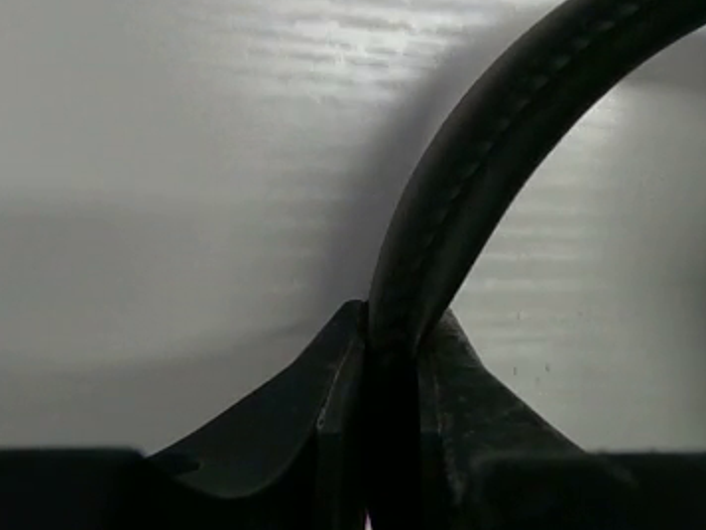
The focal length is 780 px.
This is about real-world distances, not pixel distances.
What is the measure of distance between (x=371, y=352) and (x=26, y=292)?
0.208ft

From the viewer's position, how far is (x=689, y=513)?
0.032 meters

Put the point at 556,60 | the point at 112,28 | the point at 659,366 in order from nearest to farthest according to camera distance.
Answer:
the point at 556,60, the point at 112,28, the point at 659,366

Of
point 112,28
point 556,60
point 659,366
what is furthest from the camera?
point 659,366

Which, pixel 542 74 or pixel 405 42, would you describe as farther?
pixel 405 42

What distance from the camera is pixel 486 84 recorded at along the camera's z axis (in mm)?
111

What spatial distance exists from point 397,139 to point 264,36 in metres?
0.031

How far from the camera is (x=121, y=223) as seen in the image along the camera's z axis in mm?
141

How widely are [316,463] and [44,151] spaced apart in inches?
3.43

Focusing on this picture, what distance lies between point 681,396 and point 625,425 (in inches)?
0.57

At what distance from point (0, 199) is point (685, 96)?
13.4cm

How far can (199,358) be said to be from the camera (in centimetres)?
14.6

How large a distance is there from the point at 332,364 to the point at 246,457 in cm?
3.3

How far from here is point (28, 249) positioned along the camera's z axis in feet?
0.455

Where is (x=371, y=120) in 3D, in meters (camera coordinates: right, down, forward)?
(0.004, -0.027, 0.146)

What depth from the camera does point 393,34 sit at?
0.475ft

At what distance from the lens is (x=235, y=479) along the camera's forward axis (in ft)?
0.231

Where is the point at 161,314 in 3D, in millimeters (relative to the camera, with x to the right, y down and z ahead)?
(-34, 9, 144)

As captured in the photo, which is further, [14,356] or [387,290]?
[14,356]

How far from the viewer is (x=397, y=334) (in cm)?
11.6

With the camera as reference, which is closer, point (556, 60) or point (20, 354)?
point (556, 60)

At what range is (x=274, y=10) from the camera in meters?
0.141

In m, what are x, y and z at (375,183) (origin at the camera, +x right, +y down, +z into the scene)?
(0.005, -0.016, 0.148)
